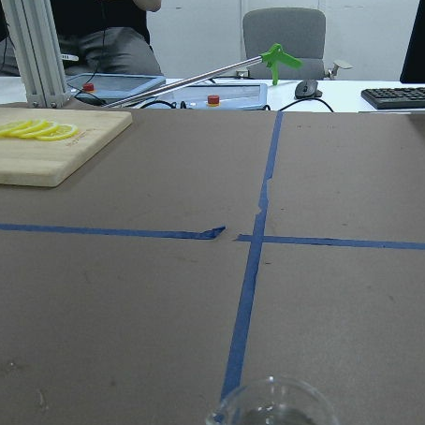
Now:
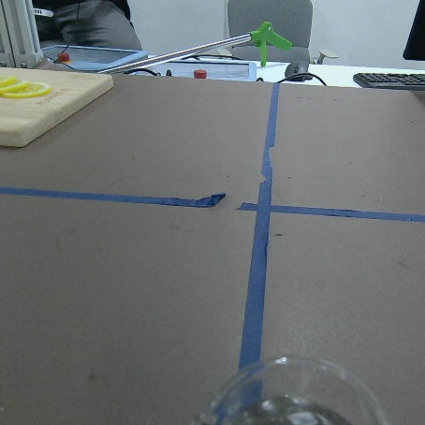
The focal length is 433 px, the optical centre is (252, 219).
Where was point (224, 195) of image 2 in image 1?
[224, 227]
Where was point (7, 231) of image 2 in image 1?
[46, 265]
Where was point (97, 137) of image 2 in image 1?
[118, 174]
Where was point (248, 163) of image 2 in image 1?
[247, 195]
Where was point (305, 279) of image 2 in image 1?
[285, 302]
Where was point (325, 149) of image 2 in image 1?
[317, 179]
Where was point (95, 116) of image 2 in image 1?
[117, 153]
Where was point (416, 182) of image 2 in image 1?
[394, 209]
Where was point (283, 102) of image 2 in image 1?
[284, 132]
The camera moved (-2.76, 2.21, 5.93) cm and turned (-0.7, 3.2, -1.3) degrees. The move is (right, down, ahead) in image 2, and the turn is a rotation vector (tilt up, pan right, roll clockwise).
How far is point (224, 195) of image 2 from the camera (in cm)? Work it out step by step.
Same point in image 1: (224, 227)
Lens distortion: small
Without the rotation = (224, 227) rotated by (0.7, -3.2, 1.3) degrees = (199, 221)
Parallax in y = 221 - 195 = 26 px
Pixels from centre = 221 - 219 = 2 px
Depth = (focal length * move down - pixels from centre * move ahead) / parallax = (433 * 2.21 - 2 * 5.93) / 26 = (956.93 - 11.86) / 26 = 945.07 / 26 = 36.3 cm
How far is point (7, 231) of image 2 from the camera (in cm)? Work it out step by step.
Same point in image 1: (46, 265)
Lens distortion: small
Without the rotation = (46, 265) rotated by (0.7, -3.2, 1.3) degrees = (15, 256)
Parallax in y = 256 - 231 = 25 px
Pixels from centre = 256 - 219 = 37 px
Depth = (focal length * move down - pixels from centre * move ahead) / parallax = (433 * 2.21 - 37 * 5.93) / 25 = (956.93 - 219.41) / 25 = 737.52 / 25 = 29.5 cm
